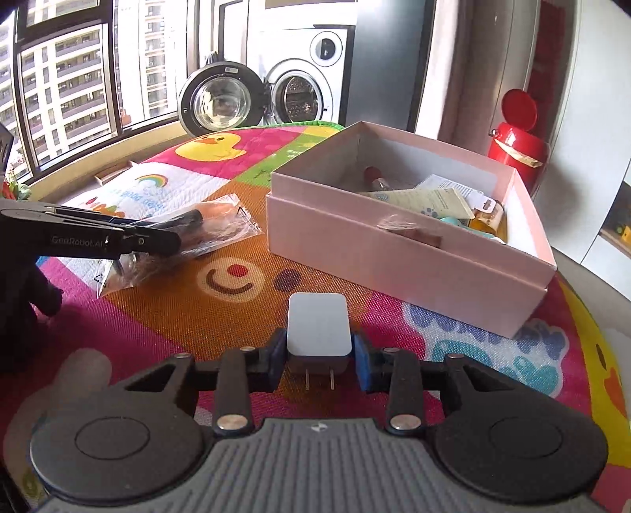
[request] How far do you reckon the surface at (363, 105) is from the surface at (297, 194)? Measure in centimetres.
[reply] Somewhere around 120.6 centimetres.
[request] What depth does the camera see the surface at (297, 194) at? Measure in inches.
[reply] Roughly 7.4 inches.
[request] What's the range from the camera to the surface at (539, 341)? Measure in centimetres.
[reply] Estimated at 17.5 centimetres.
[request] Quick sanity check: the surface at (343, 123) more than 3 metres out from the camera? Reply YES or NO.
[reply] NO
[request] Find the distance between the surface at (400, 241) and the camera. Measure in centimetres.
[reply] It's about 17.4 centimetres away.
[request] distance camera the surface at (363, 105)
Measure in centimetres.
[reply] It's 116.8 centimetres away.
